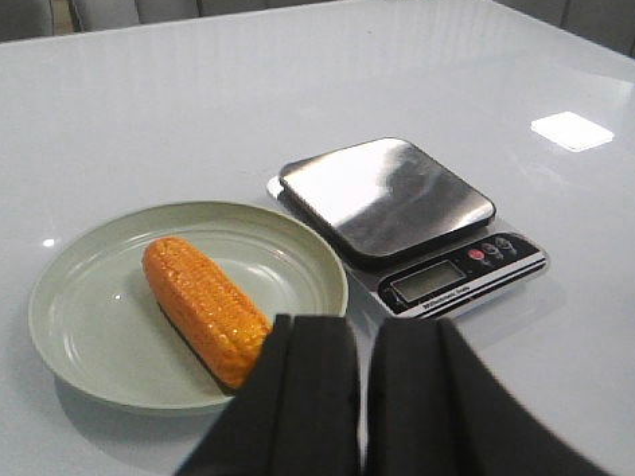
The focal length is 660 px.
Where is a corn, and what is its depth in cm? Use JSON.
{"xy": [219, 320], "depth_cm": 38.4}
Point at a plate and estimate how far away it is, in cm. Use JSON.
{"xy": [100, 330], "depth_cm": 41.9}
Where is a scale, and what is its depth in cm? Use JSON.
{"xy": [416, 235], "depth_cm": 48.4}
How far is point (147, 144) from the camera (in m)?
0.63
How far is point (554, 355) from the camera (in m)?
0.45
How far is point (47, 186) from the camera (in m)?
0.56
